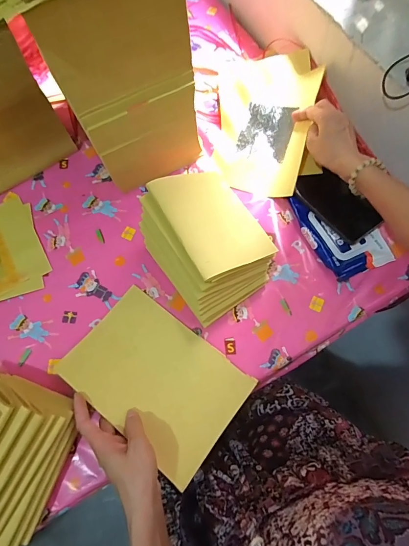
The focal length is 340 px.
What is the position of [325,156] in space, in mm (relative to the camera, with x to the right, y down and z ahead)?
(179, -173, 504)

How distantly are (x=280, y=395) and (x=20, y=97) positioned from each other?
60.8 centimetres

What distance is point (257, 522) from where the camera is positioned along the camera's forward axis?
1.080 ft

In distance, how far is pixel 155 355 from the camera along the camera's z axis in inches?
19.05

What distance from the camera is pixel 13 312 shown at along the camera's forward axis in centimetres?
51.4

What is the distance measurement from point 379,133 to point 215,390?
46.4 cm

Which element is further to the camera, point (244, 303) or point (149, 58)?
point (244, 303)

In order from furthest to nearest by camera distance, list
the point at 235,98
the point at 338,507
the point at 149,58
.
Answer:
the point at 235,98 > the point at 149,58 > the point at 338,507

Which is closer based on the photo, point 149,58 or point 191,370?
point 149,58

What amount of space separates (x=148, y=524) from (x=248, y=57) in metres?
0.76

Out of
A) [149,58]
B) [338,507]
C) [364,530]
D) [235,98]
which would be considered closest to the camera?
[364,530]

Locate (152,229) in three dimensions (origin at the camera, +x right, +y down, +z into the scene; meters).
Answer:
(-0.072, -0.061, 0.474)

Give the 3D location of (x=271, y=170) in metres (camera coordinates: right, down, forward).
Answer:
(0.111, -0.169, 0.563)

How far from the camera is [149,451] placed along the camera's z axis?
38.9 centimetres

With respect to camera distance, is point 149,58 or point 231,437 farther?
point 231,437

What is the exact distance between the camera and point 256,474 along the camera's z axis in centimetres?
45.5

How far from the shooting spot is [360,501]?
24.8cm

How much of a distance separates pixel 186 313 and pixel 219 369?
0.09 metres

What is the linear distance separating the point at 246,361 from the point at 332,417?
0.518 feet

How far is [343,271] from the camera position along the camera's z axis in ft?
1.65

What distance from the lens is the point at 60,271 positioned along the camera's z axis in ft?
1.75

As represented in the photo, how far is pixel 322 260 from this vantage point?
0.52m

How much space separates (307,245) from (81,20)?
39.7cm
